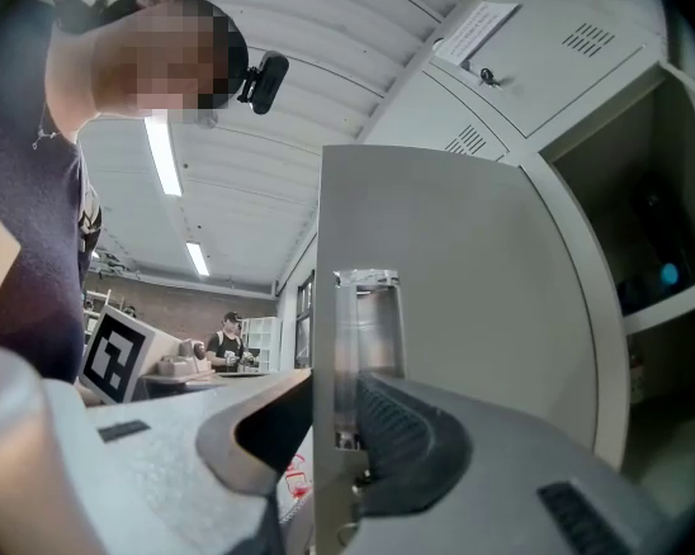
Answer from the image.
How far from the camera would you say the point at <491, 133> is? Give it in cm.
About 21.3 cm from the camera.
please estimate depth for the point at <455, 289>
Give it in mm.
115 mm from the camera.
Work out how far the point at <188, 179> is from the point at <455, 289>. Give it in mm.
My estimate is 2601 mm.
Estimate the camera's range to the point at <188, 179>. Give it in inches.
Somewhere near 63.1 in.
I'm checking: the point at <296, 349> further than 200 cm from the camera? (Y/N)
Y
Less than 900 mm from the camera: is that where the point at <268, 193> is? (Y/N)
N
